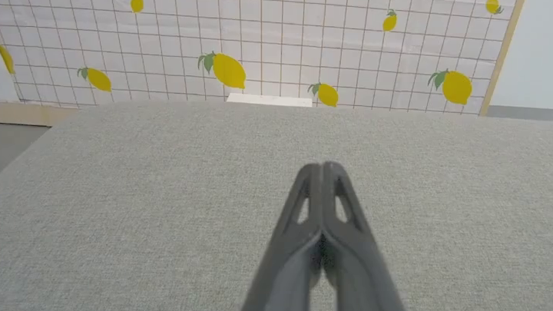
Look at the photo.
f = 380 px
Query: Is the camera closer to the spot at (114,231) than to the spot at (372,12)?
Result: Yes.
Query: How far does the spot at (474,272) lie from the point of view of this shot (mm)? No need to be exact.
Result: 250 mm.
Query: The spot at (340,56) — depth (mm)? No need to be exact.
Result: 930 mm.
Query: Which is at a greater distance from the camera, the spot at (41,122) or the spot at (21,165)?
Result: The spot at (41,122).
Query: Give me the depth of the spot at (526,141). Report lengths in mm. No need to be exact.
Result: 406 mm.
